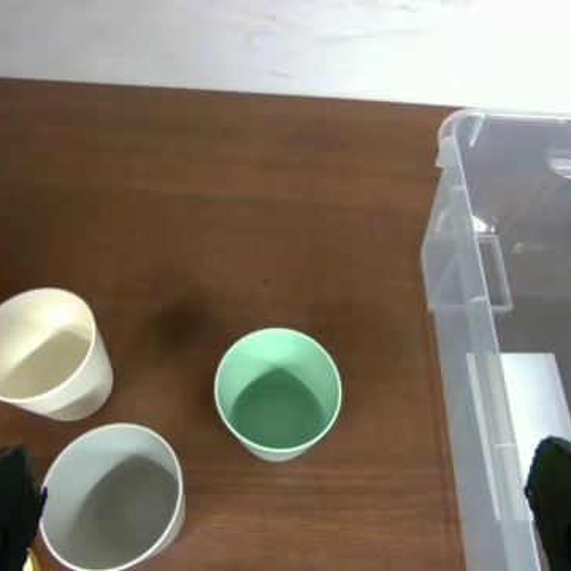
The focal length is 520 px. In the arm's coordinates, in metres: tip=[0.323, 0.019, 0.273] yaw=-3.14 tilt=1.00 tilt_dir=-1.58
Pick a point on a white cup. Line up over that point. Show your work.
White cup: at (40, 359)
Going straight down, the gripper lands at: (277, 562)
Offset right in the image ≈ -0.171 m
Offset up in the image ≈ 0.121 m
Image right, in the arm's axes = (cos(yaw), sin(yaw)) = (cos(-3.14), sin(-3.14)) = (-1.000, -0.002)
Image up, in the arm's axes = (-sin(yaw), cos(yaw)) = (0.002, -1.000)
Move = offset right × image right + offset up × image up = -0.171 × (-1.000, -0.002) + 0.121 × (0.002, -1.000) = (0.171, -0.121) m
Target = tip + move = (0.323, 0.019) + (0.171, -0.121) = (0.494, -0.102) m
Length of the move = √(0.171² + (-0.121)²) = 0.209 m
Lined up before the move (within 0.02 m)? 0.209 ≥ 0.02, so no
